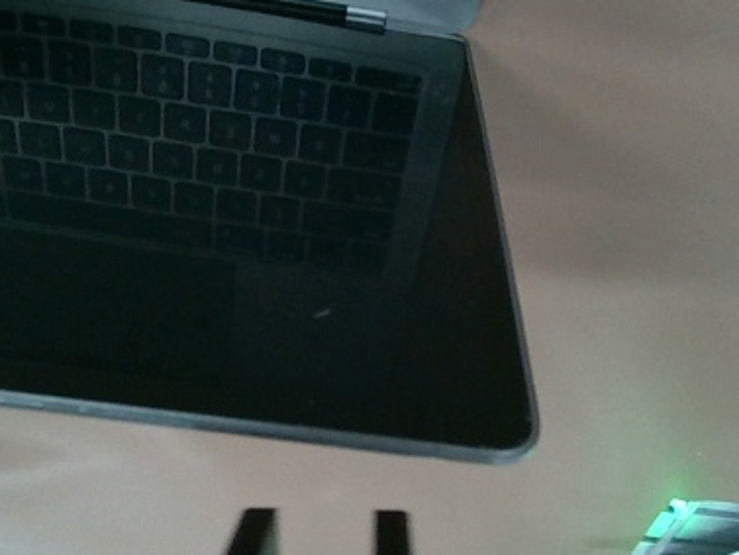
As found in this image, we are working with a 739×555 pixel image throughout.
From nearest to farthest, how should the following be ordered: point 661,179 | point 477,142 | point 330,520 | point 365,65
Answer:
point 477,142 → point 365,65 → point 661,179 → point 330,520

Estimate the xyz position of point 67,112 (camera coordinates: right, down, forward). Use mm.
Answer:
(-85, -47, 215)

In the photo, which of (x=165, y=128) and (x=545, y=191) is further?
(x=545, y=191)

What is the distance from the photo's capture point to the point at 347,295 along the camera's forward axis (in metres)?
0.166

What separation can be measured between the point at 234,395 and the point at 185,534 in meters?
0.449

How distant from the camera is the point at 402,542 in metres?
0.142

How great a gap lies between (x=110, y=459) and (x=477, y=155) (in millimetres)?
367

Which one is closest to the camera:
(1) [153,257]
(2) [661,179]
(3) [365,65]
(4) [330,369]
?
(4) [330,369]

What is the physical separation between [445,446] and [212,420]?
0.139ft

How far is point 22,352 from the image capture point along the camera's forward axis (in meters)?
0.144

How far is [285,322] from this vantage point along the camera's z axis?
0.157 meters

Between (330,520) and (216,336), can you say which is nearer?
(216,336)

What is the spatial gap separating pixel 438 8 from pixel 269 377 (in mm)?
192

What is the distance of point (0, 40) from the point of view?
0.793 feet

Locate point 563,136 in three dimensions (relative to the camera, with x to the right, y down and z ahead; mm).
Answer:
(85, -61, 329)

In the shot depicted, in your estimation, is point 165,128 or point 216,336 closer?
point 216,336

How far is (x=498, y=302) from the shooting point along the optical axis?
0.166 meters

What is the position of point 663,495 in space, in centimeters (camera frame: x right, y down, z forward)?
(19.5, 14.5, 49.9)

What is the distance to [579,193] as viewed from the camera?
0.348 metres

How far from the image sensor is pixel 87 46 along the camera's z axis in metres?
0.248

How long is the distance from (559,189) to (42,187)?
0.762 ft

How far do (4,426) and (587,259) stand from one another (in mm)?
362

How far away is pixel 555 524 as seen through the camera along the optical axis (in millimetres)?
523
